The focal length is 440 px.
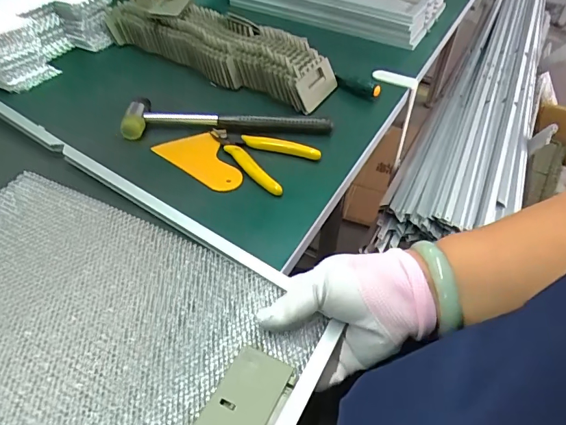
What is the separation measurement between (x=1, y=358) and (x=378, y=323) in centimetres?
26.3

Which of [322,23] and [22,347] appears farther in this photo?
[322,23]

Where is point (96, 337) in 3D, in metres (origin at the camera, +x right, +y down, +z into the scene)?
(-0.135, 0.091, 0.318)

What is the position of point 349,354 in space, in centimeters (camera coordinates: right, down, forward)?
(5.1, 10.7, 33.0)

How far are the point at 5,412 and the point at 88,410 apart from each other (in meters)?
0.05

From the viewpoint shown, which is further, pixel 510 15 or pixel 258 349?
pixel 510 15

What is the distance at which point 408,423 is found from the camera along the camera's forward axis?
0.20 m

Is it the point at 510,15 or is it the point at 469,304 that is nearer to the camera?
the point at 469,304

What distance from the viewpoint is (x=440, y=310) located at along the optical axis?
30.6cm

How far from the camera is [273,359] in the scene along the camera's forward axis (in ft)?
1.01

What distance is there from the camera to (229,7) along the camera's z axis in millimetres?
804

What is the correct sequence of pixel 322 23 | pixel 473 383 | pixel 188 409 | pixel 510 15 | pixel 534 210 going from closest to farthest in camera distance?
pixel 473 383
pixel 188 409
pixel 534 210
pixel 322 23
pixel 510 15

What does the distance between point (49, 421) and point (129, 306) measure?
90mm

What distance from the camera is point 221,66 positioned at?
55.5cm

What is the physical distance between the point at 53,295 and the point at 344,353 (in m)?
0.23

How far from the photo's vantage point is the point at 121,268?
36.4 centimetres

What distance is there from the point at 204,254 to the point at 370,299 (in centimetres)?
14.7

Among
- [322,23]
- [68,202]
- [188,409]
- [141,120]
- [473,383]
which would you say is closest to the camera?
[473,383]

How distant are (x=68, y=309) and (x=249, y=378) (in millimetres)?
151

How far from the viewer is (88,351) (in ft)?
1.02

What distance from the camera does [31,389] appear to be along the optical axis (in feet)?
0.95

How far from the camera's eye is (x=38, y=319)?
12.84 inches

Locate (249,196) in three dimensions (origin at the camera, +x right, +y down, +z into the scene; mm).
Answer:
(-34, -16, 437)
